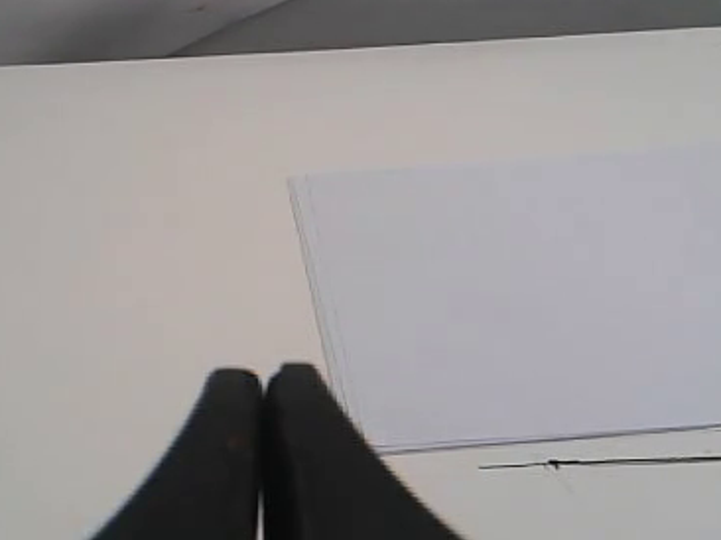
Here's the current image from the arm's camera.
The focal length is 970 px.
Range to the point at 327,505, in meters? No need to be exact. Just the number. 0.08
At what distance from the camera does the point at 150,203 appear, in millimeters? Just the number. 513
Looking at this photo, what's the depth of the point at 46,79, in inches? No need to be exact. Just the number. 25
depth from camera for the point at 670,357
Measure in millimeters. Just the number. 428
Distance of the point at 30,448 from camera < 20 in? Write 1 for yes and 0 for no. 1
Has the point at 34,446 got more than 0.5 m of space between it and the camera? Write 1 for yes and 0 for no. 0
